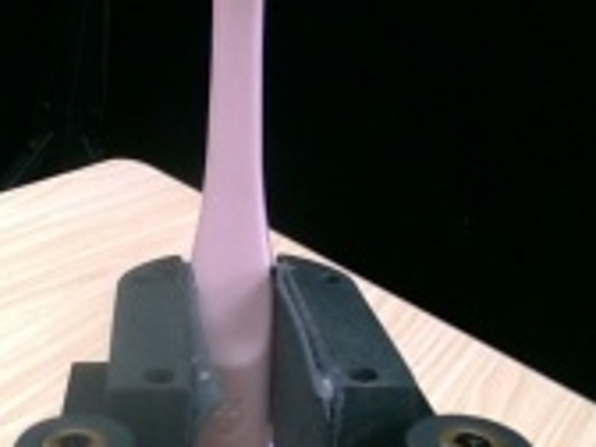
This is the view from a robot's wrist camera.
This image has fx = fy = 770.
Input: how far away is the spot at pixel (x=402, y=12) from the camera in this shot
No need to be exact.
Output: 100 cm
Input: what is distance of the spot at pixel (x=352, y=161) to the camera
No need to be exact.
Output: 108 cm
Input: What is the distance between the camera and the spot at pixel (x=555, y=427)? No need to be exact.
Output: 46 cm
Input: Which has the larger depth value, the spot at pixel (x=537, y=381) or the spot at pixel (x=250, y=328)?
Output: the spot at pixel (x=537, y=381)
